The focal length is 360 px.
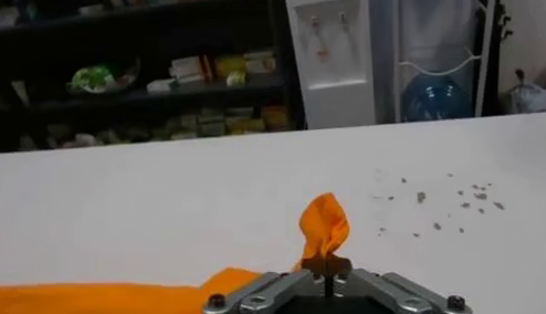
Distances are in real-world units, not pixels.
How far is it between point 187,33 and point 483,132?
1722mm

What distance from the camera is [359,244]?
312 mm

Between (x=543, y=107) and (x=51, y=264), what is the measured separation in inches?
67.76

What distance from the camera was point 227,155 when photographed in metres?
0.498

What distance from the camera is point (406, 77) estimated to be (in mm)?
1569

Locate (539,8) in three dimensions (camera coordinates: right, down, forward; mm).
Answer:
(1153, -644, 1484)

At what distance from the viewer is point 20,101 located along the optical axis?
74.06 inches

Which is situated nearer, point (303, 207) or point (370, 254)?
point (370, 254)

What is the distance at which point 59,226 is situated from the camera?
0.441m

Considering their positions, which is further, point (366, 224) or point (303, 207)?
point (303, 207)

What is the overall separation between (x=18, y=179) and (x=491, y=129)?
26.04 inches

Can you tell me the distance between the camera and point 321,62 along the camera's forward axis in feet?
4.810

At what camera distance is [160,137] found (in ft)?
6.917

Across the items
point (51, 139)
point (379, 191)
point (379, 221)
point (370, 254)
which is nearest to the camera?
point (370, 254)

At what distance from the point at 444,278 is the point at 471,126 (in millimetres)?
237

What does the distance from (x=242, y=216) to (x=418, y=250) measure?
179 mm

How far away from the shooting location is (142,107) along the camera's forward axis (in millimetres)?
2105

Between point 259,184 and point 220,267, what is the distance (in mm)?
121

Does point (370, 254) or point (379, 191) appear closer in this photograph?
point (370, 254)

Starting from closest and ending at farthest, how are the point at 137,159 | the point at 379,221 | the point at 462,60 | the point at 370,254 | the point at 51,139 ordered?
the point at 370,254 < the point at 379,221 < the point at 137,159 < the point at 462,60 < the point at 51,139

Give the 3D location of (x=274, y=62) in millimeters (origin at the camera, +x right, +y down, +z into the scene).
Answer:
(13, -446, 1746)

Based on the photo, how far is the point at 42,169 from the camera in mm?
582

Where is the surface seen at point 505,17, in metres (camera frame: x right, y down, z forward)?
(0.948, -0.571, 1.412)
